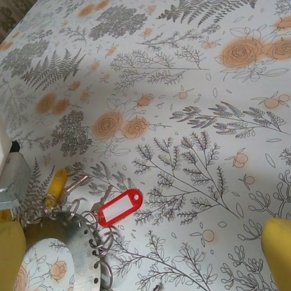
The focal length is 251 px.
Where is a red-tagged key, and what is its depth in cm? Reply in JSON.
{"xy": [119, 207], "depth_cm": 24.0}
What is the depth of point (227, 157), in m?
0.219
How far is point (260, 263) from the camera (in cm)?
16.9
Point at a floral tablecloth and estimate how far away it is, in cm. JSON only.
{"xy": [266, 111], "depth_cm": 22.4}
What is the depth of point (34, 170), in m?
0.326
